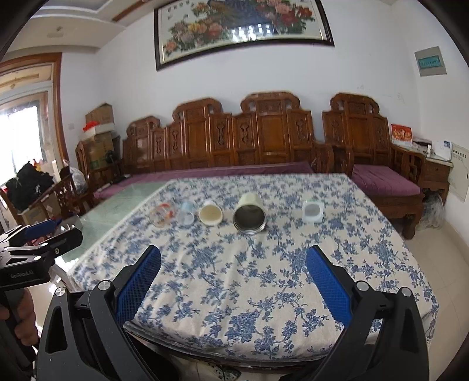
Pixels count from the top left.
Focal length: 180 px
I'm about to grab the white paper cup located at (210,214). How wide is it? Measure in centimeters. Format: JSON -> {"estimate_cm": 7.4}
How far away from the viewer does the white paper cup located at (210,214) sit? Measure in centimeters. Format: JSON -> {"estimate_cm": 54.9}
